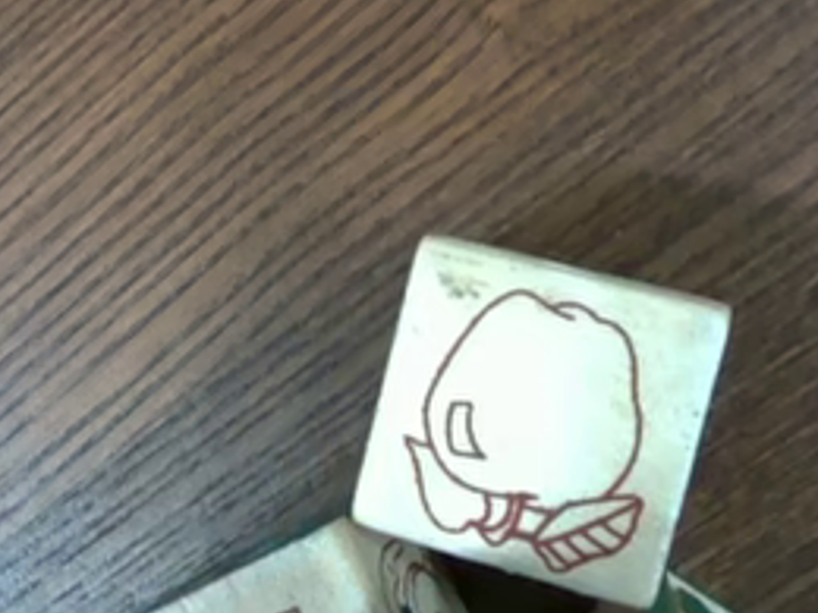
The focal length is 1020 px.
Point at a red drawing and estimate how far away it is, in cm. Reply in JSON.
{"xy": [526, 454], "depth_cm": 9.6}
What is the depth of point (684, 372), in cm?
9.3
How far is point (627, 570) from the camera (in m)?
0.094
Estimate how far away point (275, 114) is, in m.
0.132
